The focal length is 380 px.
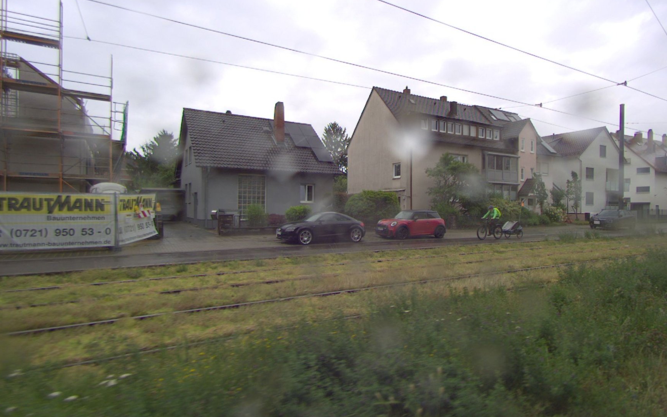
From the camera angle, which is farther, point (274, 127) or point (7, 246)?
point (274, 127)

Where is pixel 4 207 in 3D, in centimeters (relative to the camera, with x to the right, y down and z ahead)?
(-1025, -3, 1208)

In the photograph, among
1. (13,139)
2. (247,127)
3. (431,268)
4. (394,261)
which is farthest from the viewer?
(247,127)

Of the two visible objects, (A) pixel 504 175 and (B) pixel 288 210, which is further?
(A) pixel 504 175

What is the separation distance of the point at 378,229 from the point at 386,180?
1408 centimetres

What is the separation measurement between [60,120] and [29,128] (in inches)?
75.8

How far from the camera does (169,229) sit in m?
19.6

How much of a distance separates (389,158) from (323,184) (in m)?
8.10

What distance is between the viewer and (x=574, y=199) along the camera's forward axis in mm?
35797

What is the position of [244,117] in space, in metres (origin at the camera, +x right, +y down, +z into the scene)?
(-6.53, -6.43, 28.06)

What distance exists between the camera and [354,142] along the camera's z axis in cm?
3732

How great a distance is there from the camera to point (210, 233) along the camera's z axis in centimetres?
1801

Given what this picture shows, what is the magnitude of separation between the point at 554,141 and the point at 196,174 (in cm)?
4434

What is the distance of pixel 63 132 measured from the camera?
19.0 meters

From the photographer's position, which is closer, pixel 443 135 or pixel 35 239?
pixel 35 239

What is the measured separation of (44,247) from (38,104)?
10.1m

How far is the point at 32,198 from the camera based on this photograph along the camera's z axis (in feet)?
40.6

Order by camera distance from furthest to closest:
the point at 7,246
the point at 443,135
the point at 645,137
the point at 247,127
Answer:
the point at 645,137 → the point at 443,135 → the point at 247,127 → the point at 7,246

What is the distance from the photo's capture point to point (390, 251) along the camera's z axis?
1212 centimetres

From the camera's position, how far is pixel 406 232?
18812 millimetres

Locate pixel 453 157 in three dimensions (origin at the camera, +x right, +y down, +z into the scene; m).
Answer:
(9.39, -3.81, 29.39)

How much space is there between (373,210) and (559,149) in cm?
3388

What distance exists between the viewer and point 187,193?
89.5 feet
